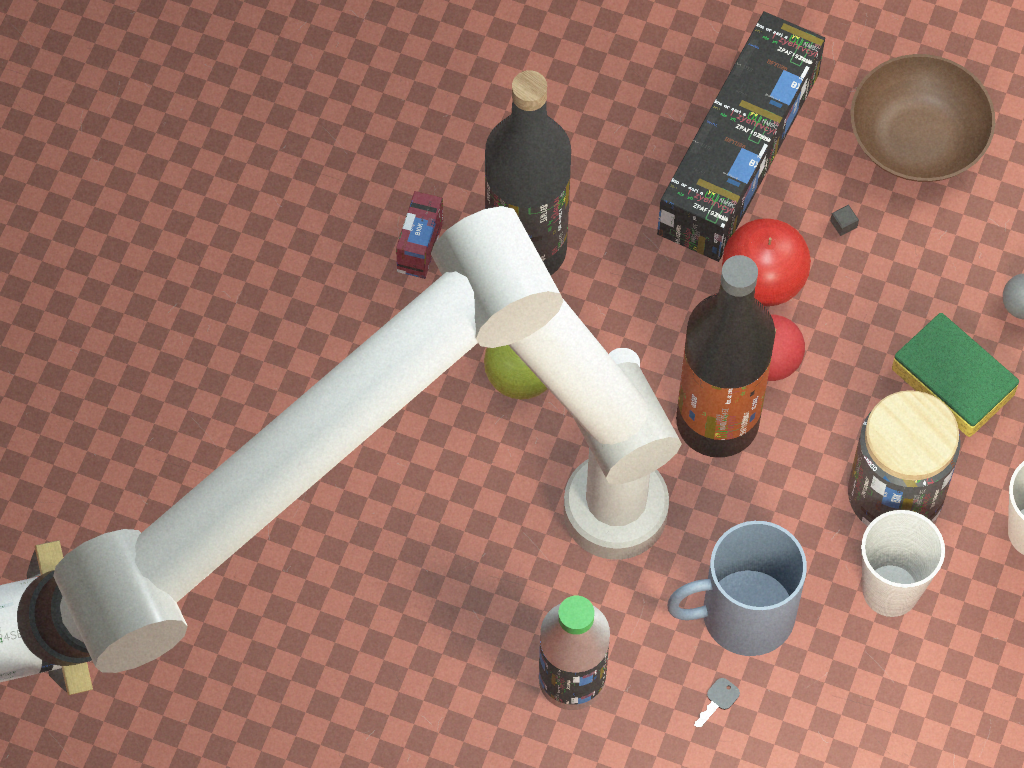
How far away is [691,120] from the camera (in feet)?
10.55

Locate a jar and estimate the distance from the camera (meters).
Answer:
(904, 457), 2.920 meters

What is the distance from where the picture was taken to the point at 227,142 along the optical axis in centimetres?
320.2

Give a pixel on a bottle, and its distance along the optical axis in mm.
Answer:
[531, 169], 2959 mm

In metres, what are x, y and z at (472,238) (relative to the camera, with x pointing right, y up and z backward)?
(-0.029, 0.106, -2.473)

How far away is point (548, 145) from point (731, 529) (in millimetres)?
369

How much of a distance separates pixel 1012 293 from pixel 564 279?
0.41 metres

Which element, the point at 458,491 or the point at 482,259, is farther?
the point at 458,491

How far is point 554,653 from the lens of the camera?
2865 mm

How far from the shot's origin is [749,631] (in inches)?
115.58

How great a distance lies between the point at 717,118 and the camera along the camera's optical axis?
10.285ft

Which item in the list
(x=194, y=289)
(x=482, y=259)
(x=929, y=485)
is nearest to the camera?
(x=482, y=259)

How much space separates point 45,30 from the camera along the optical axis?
3252 millimetres

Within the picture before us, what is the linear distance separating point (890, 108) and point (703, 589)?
56.5 centimetres

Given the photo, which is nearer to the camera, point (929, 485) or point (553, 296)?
point (553, 296)

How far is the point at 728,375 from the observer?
114.55 inches

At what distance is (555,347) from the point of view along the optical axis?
2590 millimetres

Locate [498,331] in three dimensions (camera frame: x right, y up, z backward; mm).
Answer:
(-10, 38, -2484)

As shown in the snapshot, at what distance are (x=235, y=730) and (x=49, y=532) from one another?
254 mm
